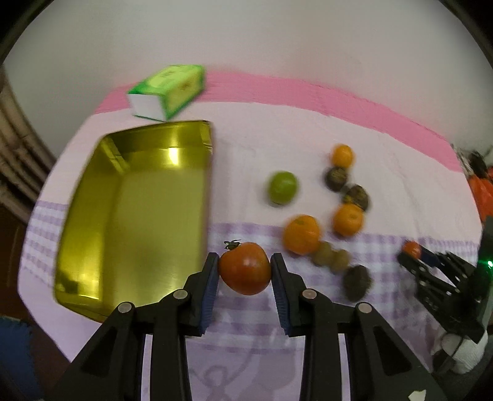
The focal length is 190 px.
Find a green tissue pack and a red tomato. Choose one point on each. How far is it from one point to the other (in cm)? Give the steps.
Green tissue pack: at (168, 91), depth ≈ 25.3 cm
Red tomato: at (245, 273), depth ≈ 10.6 cm
Offset across the image ≈ 26.5 cm
Depth offset = 25.3 − 10.6 = 14.7 cm
Distance = √(offset across the image² + depth offset²) = √(26.5² + 14.7²) = 30.3 cm
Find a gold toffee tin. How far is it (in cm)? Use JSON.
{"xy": [139, 216], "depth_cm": 20.5}
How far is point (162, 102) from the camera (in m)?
0.26
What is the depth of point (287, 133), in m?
0.28
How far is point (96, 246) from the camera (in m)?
0.18
